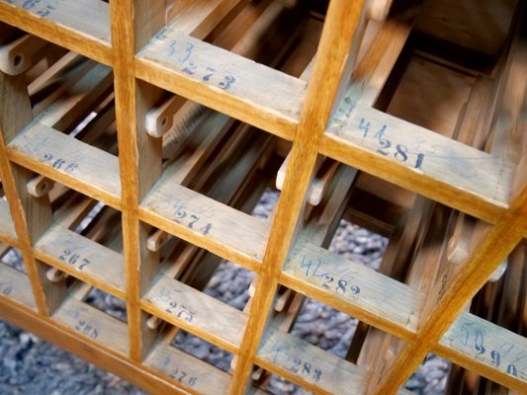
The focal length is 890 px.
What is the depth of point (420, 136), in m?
0.939
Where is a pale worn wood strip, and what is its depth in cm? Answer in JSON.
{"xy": [419, 160], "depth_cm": 92.6}
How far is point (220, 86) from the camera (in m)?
0.952
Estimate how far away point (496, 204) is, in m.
0.904
